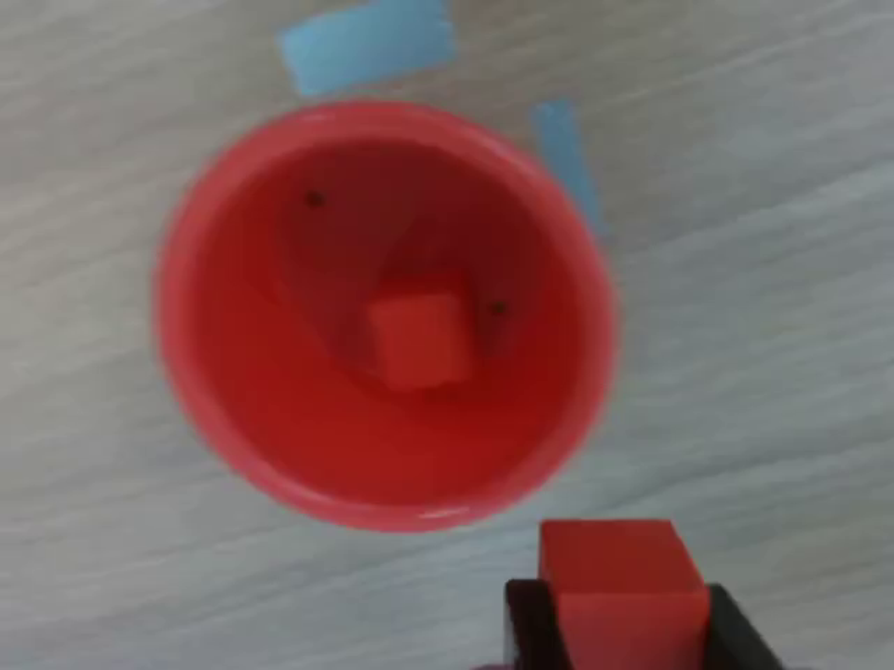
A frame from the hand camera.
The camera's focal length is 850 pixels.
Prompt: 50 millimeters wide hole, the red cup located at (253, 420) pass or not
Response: No

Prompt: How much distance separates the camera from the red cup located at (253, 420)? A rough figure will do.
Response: 19 centimeters

